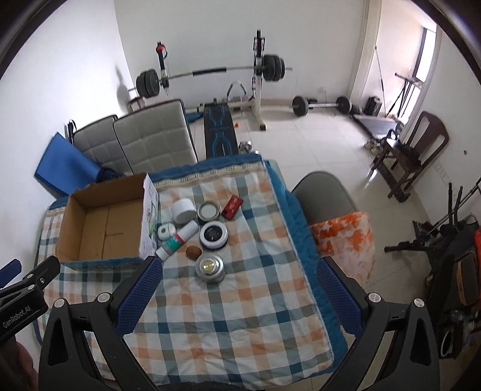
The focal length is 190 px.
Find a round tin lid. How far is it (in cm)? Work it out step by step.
Location: (208, 210)
Edges: (197, 214), (219, 207)
Size in pixels = √((219 - 197)² + (214 - 207)²) = 23 px
Physical size ≈ 6.2 cm
Distance from the camera = focal length × physical size / size in pixels = 190 × 6.2 / 23 = 51.2 cm
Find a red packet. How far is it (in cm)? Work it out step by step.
Location: (232, 207)
Edges: (224, 218), (238, 197)
Size in pixels = √((238 - 224)² + (218 - 197)²) = 25 px
Physical size ≈ 7.1 cm
Distance from the camera = focal length × physical size / size in pixels = 190 × 7.1 / 25 = 54.0 cm
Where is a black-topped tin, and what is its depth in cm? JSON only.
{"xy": [213, 235], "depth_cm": 45.4}
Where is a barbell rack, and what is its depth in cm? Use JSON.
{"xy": [257, 87], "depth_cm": 169.8}
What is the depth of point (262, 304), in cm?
36.9
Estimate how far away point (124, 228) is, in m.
0.488
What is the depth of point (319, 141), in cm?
174.3
